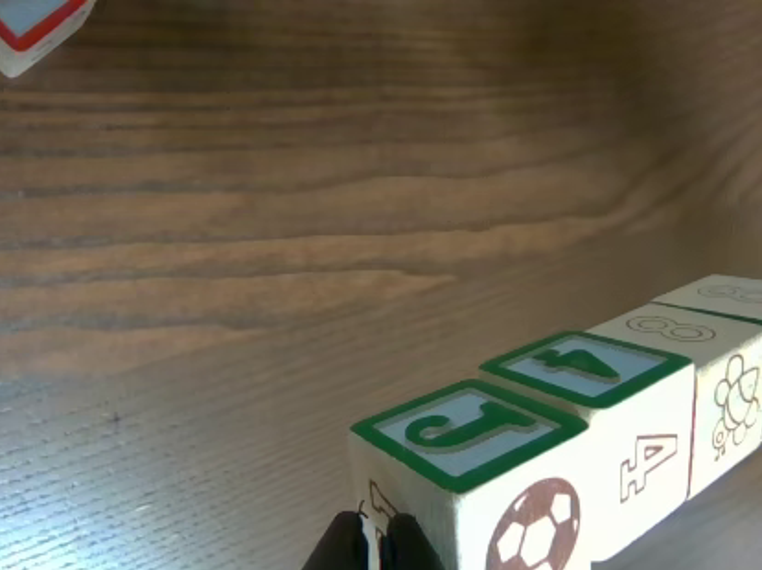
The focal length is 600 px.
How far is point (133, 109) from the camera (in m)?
0.200
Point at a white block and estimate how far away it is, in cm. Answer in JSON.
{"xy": [726, 342], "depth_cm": 12.6}
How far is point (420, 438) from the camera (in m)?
0.099
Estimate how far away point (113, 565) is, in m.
0.214
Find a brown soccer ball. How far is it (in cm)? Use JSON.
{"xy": [538, 530], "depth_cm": 9.3}
